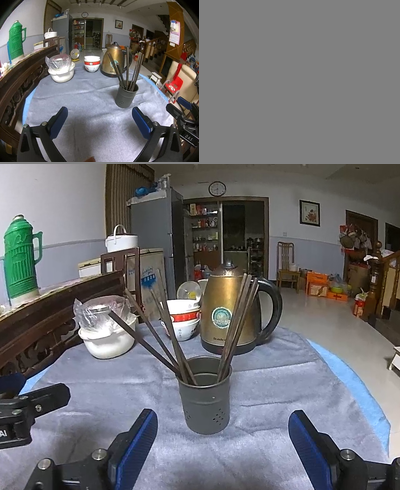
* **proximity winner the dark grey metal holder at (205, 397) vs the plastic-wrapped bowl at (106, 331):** the dark grey metal holder
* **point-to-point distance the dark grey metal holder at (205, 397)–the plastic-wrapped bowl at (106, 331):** 0.357 meters
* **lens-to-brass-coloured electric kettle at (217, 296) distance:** 0.506 meters
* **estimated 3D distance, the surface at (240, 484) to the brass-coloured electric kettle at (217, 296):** 0.402 meters
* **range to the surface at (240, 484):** 0.212 meters
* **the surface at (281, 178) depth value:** 3.411 meters
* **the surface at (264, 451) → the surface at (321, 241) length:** 4.811 meters
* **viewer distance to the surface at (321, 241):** 3.787 meters
